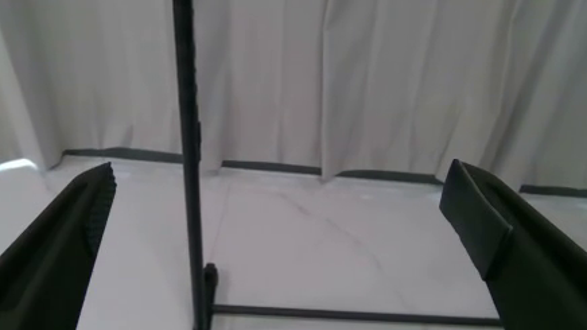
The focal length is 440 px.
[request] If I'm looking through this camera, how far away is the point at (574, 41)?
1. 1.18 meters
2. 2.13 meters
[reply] 1
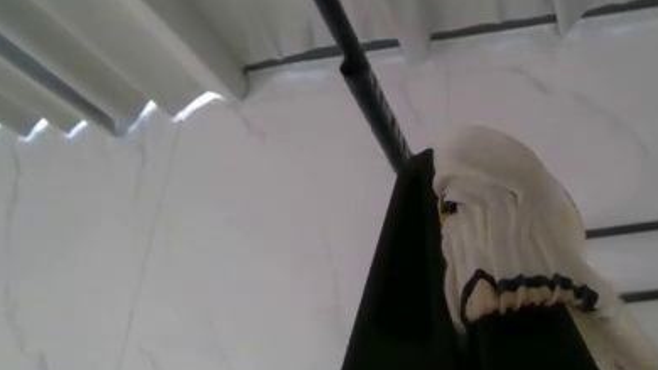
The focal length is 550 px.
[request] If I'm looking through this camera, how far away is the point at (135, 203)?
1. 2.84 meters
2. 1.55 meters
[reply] 2
